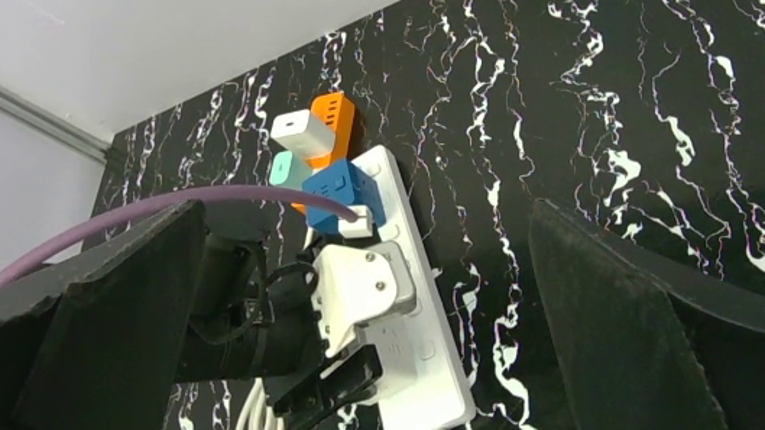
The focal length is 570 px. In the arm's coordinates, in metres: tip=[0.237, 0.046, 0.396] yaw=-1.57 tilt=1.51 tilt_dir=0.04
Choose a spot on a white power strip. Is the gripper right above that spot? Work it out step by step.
White power strip: pixel (431, 398)
Going straight down, the gripper lands at: (648, 429)
Gap right in the picture ≈ -0.160 m
Gap up in the picture ≈ 0.034 m
Picture right, in the arm's axes = (cos(yaw), sin(yaw)) = (cos(-1.57), sin(-1.57)) = (0.001, -1.000)
Picture up, in the arm's axes = (-sin(yaw), cos(yaw)) = (1.000, 0.001)
Move = gap right × picture right + gap up × picture up = -0.160 × (0.001, -1.000) + 0.034 × (1.000, 0.001) = (0.034, 0.160) m
Target = tip + move = (0.237, 0.046) + (0.034, 0.160) = (0.271, 0.206) m
Distance to move = √(0.034² + 0.160²) = 0.164 m
Lined up (within 0.02 m)? 0.164 ≥ 0.02, so no
